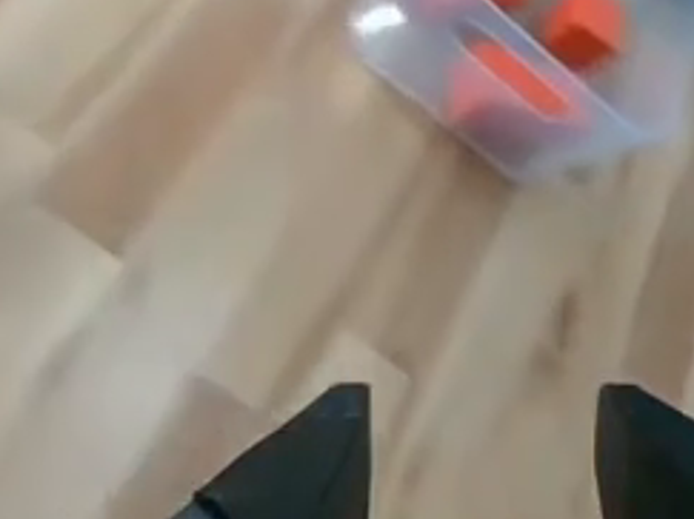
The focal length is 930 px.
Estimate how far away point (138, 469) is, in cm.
32.0
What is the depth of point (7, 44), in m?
0.336
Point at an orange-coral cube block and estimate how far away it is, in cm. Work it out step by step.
Location: (584, 32)
Edge pixels: (555, 6), (621, 50)
Apparent size = sqrt((621 - 555)^2 + (50 - 6)^2) = 79 px
Real size: about 4.1 cm
Distance from the camera = focal length * real size / apparent size = 930 * 4.1 / 79 = 48.3 cm
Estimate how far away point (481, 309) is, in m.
0.419
